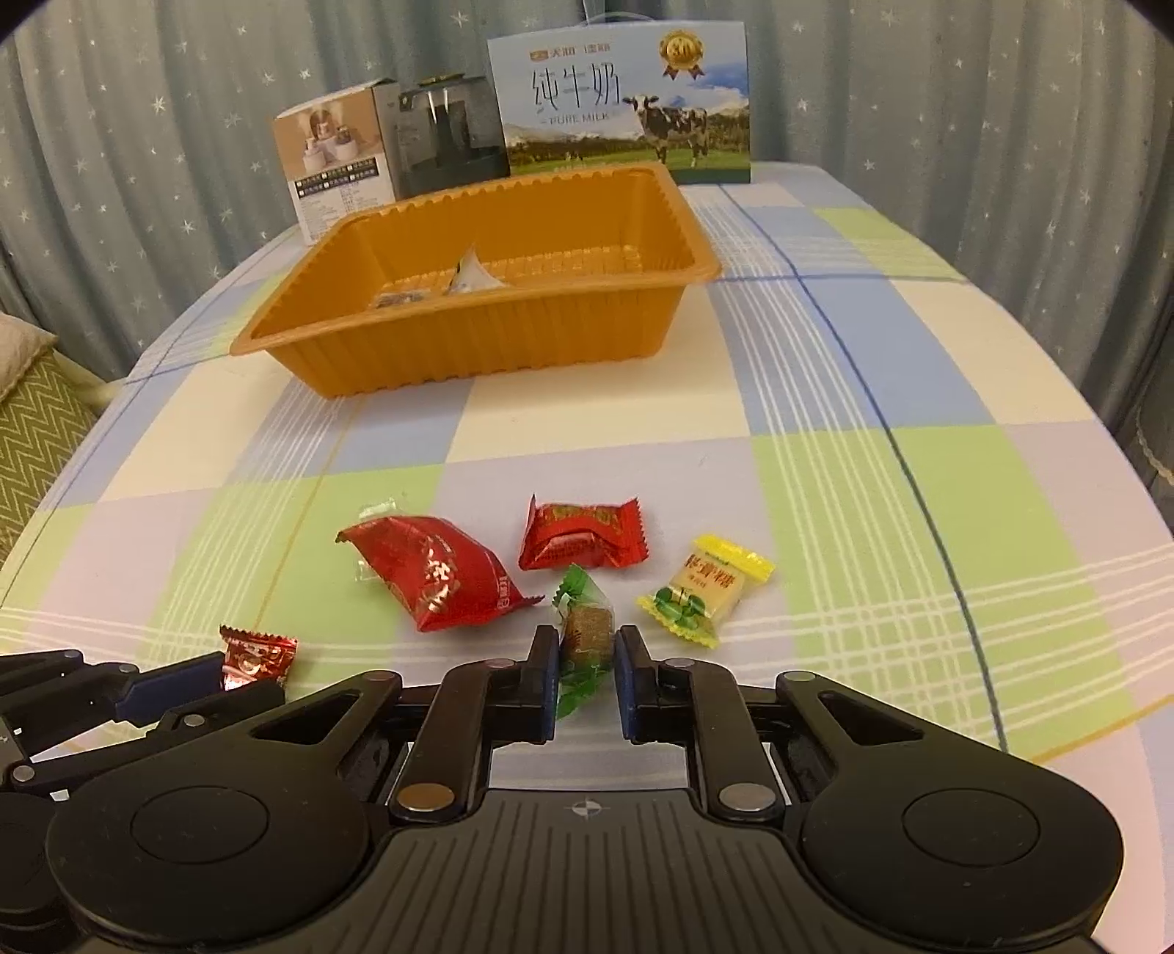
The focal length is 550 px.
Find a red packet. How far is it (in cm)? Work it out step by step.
Position in the image: (564, 534)
Opposite edges: (525, 533), (643, 533)
Apparent size = 643 - 525 = 118 px
Actual size ≈ 4.5 cm
Depth = focal length · actual size / apparent size = 550 · 4.5 / 118 = 21.0 cm
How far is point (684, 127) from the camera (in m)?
0.493
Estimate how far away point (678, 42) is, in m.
0.418
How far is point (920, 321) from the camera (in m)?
0.310
